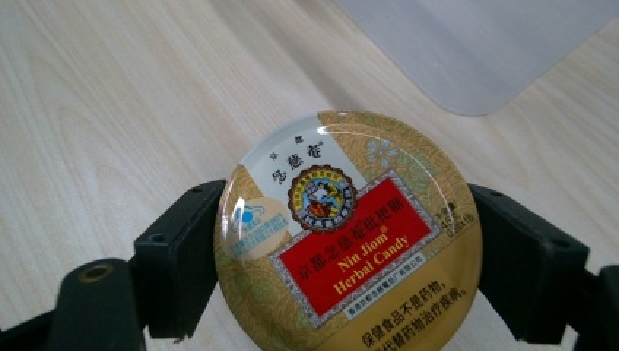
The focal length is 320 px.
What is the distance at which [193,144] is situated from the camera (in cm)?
16.7

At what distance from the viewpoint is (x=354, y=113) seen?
78 millimetres

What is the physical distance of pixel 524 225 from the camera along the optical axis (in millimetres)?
67

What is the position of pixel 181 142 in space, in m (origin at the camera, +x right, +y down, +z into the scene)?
(-0.067, -0.017, 0.167)

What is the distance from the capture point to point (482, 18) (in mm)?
196

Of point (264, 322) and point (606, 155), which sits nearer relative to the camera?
point (264, 322)

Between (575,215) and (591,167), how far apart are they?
0.030m

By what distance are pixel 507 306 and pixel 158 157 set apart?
16.0 cm

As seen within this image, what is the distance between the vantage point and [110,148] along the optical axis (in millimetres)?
166

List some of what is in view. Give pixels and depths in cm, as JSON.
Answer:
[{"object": "round gold candy tin", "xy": [349, 234], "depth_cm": 7.1}]

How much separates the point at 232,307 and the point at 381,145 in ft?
0.162

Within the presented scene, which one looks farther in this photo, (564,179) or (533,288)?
(564,179)

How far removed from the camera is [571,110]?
7.01 inches

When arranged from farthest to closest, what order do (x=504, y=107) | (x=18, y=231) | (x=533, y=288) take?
(x=504, y=107) > (x=18, y=231) > (x=533, y=288)

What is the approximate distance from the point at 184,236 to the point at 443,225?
0.056 m

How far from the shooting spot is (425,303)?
0.067m

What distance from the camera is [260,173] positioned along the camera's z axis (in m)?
0.074

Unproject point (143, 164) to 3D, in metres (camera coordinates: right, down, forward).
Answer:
(-0.085, -0.005, 0.163)
